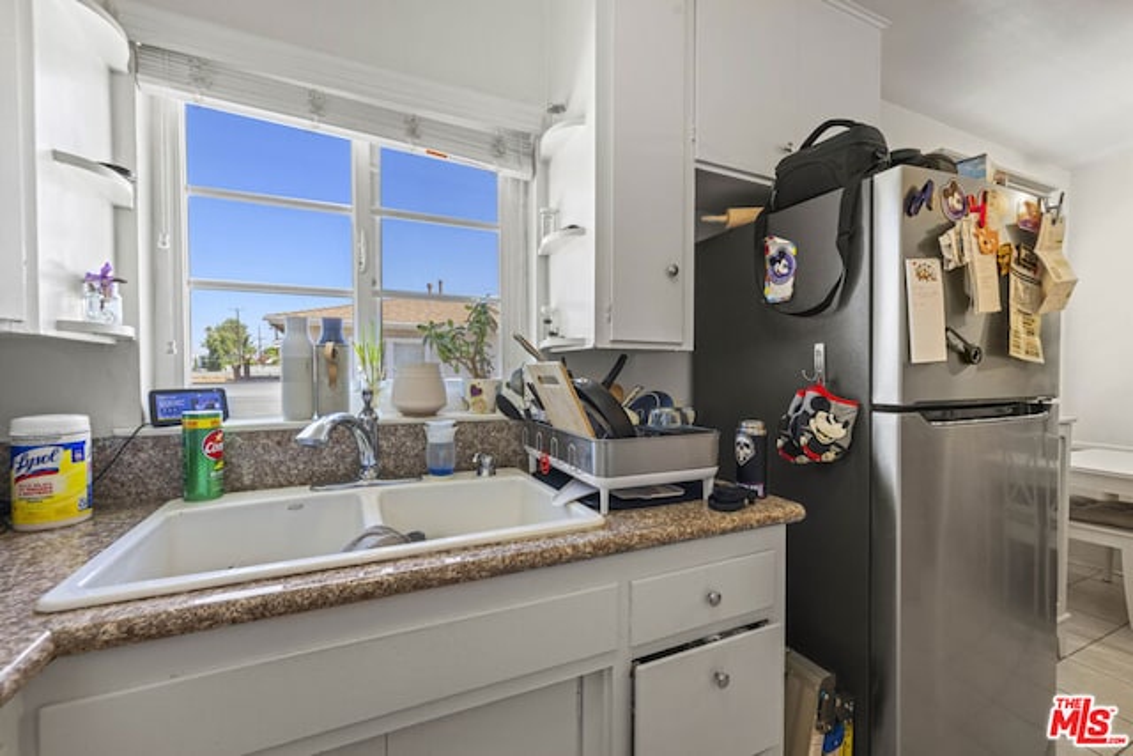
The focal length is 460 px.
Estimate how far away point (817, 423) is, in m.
1.128
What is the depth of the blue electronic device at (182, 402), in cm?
110.4
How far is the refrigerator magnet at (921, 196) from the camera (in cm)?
105.5
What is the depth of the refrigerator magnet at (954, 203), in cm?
110.7
